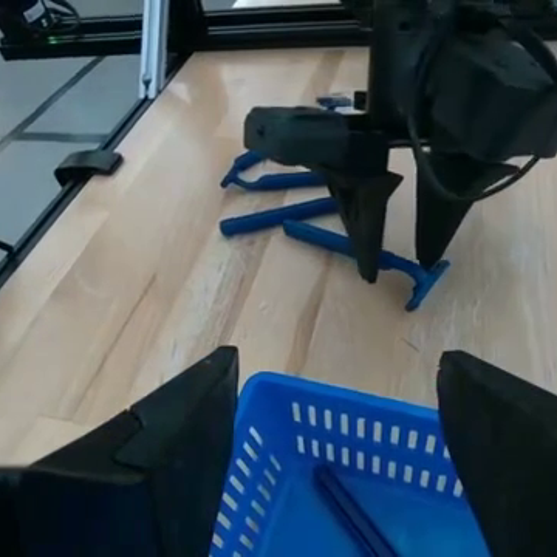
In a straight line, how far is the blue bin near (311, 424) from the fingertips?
11.6 cm.
